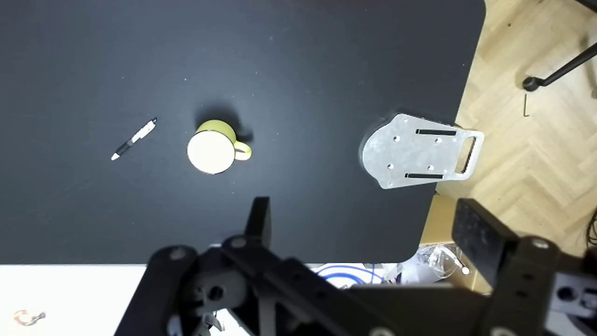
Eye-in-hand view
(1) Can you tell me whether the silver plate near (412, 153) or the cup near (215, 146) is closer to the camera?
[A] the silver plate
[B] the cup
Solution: [B]
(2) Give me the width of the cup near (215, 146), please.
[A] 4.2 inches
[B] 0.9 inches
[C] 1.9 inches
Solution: [A]
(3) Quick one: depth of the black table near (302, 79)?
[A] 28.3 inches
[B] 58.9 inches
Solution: [A]
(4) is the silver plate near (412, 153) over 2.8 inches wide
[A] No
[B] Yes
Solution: [B]
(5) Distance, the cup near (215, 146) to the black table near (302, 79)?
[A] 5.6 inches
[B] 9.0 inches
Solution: [B]
